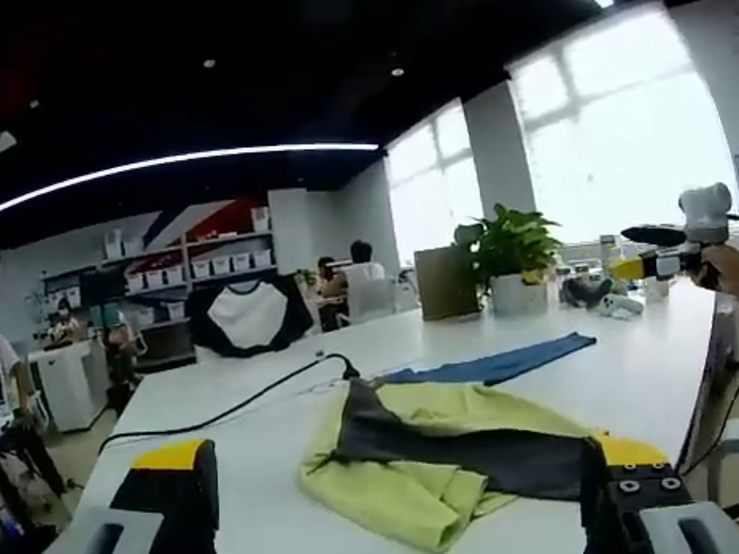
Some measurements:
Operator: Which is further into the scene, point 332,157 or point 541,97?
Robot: point 332,157
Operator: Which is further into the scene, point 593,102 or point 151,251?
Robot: point 151,251
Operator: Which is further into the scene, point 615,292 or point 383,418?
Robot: point 615,292
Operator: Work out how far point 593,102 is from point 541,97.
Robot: 0.53 m
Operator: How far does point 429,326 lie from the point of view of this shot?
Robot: 1.08 m
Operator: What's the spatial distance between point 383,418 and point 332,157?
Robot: 5.03 m
